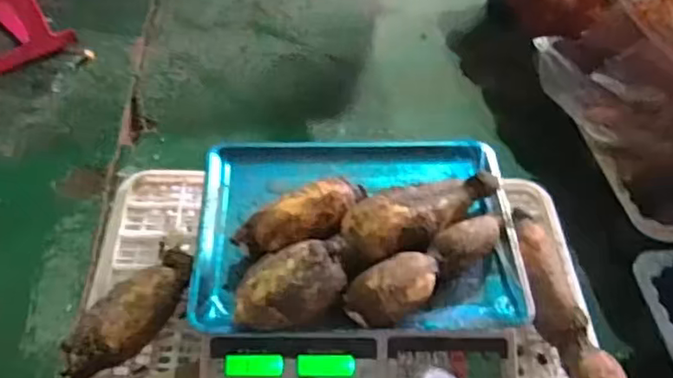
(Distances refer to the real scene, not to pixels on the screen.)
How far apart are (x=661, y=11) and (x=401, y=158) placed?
675mm

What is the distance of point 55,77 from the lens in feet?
4.618

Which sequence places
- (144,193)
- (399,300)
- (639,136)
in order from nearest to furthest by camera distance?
(399,300) → (144,193) → (639,136)

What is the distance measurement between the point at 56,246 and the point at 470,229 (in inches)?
32.91

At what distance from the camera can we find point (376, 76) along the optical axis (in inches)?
58.93

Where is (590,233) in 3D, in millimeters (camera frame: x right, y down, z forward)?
(496, 87, 1171)

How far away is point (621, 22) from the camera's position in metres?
1.178

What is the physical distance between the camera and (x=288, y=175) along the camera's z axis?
2.342 ft

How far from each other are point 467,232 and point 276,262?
19.2cm

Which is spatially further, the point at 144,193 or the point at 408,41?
the point at 408,41

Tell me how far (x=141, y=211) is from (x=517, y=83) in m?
0.893

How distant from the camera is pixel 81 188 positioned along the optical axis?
49.67 inches

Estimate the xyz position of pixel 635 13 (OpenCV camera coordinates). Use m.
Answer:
(0.575, -0.338, 1.152)

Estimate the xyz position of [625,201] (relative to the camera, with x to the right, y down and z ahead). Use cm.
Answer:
(52.2, 2.3, 108.0)

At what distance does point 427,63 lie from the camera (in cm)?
152.4

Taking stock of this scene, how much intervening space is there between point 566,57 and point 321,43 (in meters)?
0.657

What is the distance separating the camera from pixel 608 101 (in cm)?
116.1

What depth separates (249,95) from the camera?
1434 mm

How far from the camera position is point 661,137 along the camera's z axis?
44.72 inches

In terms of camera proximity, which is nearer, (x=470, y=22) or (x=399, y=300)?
(x=399, y=300)

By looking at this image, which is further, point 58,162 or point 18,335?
point 58,162

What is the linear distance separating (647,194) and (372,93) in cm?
64.0

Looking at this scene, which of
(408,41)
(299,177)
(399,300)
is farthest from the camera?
(408,41)
